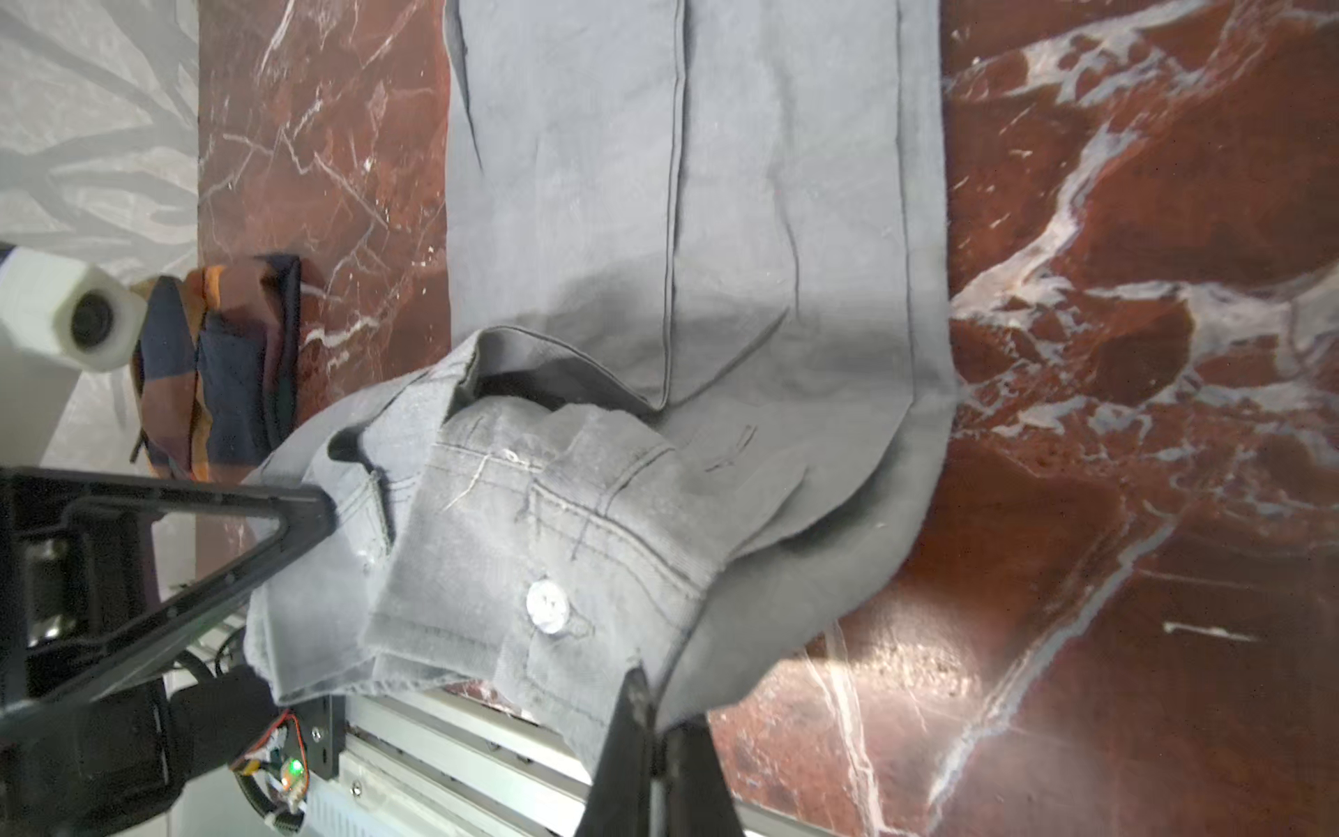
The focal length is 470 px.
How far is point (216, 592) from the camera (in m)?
0.15
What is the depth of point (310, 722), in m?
0.36
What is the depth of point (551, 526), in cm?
11.4
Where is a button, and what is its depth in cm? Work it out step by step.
Pixel: (546, 600)
Endpoints: (538, 582), (559, 631)
Size in the image = sqrt((559 - 538)^2 + (631 - 582)^2) = 53 px
True size ≈ 1.2 cm
Distance from the camera = focal length * true size / size in the image = 470 * 1.2 / 53 = 10.6 cm
